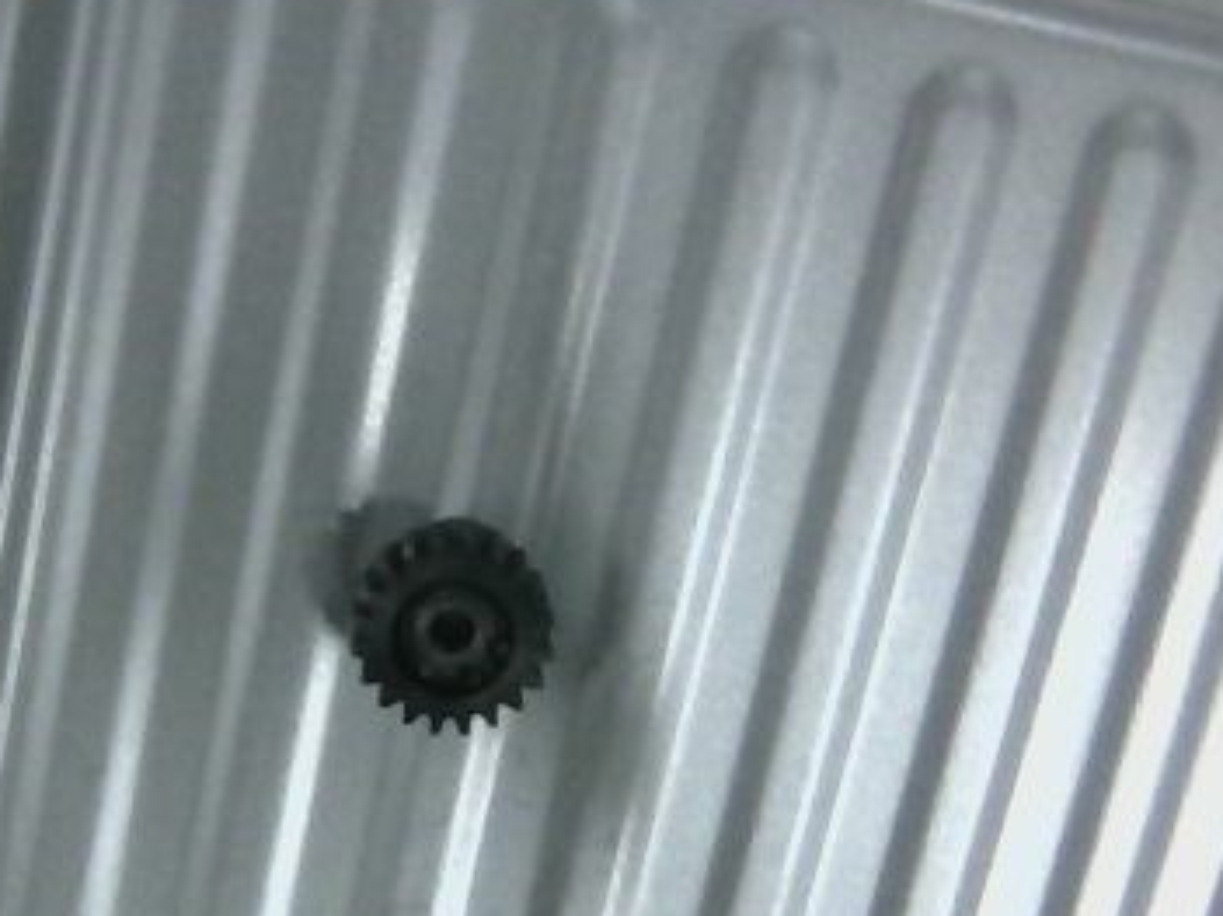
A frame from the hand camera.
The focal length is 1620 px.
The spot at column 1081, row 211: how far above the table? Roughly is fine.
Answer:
0 centimetres
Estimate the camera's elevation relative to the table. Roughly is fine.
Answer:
18 centimetres
